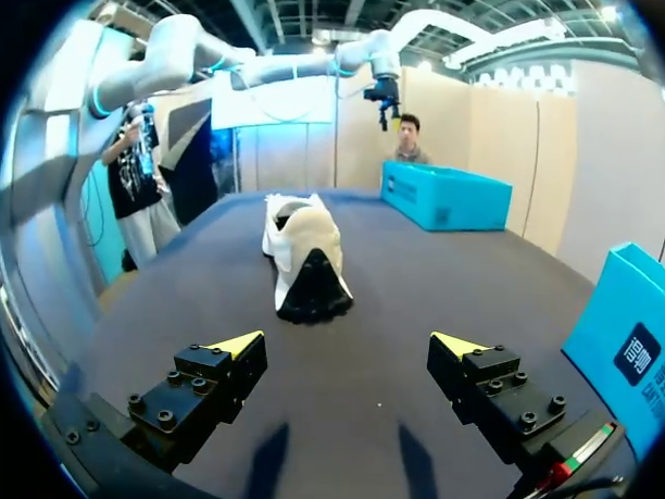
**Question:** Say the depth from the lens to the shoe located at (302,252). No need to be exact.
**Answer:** It's 23 cm away.

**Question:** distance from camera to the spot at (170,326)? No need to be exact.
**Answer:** That's 22 cm.

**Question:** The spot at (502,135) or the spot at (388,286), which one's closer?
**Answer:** The spot at (388,286) sits closer.

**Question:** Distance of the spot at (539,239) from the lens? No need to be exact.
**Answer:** I'd say 152 cm.

